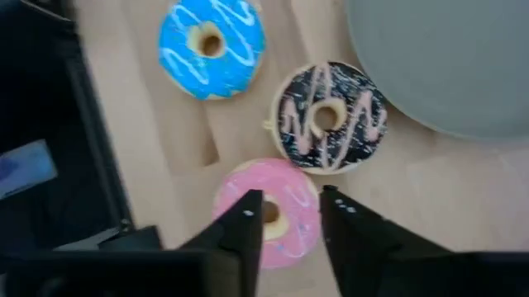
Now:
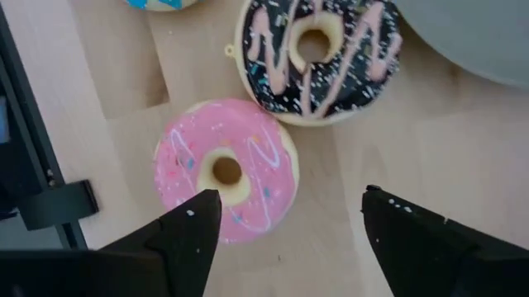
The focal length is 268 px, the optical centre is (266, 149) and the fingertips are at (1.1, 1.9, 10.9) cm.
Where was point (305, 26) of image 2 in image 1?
[319, 106]
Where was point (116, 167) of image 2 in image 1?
[178, 214]
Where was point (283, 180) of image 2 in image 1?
[311, 216]
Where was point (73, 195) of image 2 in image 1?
[143, 238]
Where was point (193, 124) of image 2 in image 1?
[244, 179]
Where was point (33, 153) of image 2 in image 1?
[113, 207]
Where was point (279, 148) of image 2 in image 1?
[308, 192]
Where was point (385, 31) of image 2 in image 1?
[375, 108]
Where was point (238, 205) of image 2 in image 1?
[279, 238]
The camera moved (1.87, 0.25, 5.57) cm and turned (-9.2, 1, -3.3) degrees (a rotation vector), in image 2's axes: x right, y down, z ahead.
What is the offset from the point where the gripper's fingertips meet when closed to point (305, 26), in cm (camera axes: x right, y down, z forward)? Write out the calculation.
Match in image 1: (319, 106)
Lens distortion: small
Without the rotation = (319, 106) rotated by (9.2, -1, 3.3) degrees = (320, 64)
Shift in y = 64 - 26 = 38 px
Pixels from centre = 64 - 149 = -85 px
Depth = (focal length * move down - pixels from centre * move ahead) / shift = (268 * 0.25 - (-85) * 5.57) / 38 = (67 - (-473.45)) / 38 = 540.45 / 38 = 14.2 cm
Right of the camera = (x - centre x) * depth / focal length = (305 - 266) * 14.2 / 268 = 2.1 cm
Down from the camera = (y - centre y) * depth / focal length = (26 - 149) * 14.2 / 268 = -6.5 cm
From the fingertips = (right, down, depth) - fingertips = (2.1, -6.5, 14.2) - (1.1, 1.9, 10.9) = (1.0, -8.4, 3.3) cm
Between the fingers? no
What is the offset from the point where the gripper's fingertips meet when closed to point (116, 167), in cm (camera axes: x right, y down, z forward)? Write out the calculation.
Match in image 1: (178, 214)
Lens distortion: small
Without the rotation = (178, 214) rotated by (9.2, -1, 3.3) degrees = (173, 165)
Shift in x = 173 - 116 = 57 px
Pixels from centre = 173 - 266 = -93 px
Depth = (focal length * move right - pixels from centre * move ahead) / shift = (268 * 1.87 - (-93) * 5.57) / 57 = (501.16 - (-518.01)) / 57 = 1019.17 / 57 = 17.9 cm
Right of the camera = (x - centre x) * depth / focal length = (116 - 266) * 17.9 / 268 = -10.0 cm
Down from the camera = (y - centre y) * depth / focal length = (167 - 149) * 17.9 / 268 = 1.2 cm
From the fingertips = (right, down, depth) - fingertips = (-10.0, 1.2, 17.9) - (1.1, 1.9, 10.9) = (-11.1, -0.7, 7.0) cm
Between the fingers? no
